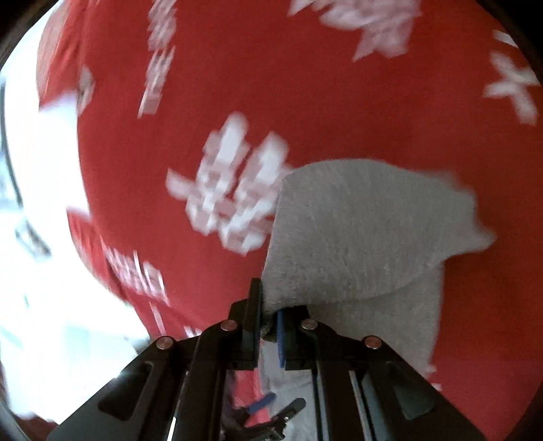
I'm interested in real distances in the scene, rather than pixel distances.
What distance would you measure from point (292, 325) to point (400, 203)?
116 mm

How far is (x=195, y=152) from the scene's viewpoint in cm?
27.1

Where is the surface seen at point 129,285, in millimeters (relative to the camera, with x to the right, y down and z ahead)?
(-512, 200, 641)

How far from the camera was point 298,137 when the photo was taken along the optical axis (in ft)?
0.75

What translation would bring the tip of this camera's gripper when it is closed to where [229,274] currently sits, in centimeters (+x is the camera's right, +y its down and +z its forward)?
(-8.1, 5.6, 30.7)

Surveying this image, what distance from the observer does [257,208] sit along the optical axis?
30.8 centimetres

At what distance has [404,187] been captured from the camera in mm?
131

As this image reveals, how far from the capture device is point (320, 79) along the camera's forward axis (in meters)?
0.18

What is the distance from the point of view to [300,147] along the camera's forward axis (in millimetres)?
236

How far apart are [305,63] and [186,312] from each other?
0.74m

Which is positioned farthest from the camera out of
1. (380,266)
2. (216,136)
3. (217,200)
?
(217,200)

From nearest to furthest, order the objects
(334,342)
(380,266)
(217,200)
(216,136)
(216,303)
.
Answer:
1. (334,342)
2. (380,266)
3. (216,136)
4. (217,200)
5. (216,303)

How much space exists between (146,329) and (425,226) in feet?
4.40

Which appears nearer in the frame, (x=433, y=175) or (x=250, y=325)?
(x=250, y=325)

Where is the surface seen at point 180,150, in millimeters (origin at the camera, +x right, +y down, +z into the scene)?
(-127, -119, 273)

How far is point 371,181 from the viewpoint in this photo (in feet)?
0.48

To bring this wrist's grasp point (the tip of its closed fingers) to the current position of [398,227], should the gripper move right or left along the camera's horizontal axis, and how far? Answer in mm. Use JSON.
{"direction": "right", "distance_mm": 91}

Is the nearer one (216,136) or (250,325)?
(250,325)

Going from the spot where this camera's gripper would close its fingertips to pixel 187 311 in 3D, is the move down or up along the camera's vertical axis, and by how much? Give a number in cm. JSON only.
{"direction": "down", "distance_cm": 23.4}

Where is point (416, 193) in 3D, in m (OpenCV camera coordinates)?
(0.111, -0.029, 0.124)

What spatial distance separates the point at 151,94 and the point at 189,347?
1.058ft

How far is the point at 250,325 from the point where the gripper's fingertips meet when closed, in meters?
0.05

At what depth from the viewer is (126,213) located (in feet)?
1.23

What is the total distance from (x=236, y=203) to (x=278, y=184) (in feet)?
0.25

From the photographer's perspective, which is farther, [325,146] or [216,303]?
[216,303]

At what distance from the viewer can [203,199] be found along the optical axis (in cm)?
32.3

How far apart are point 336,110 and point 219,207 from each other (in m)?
0.22
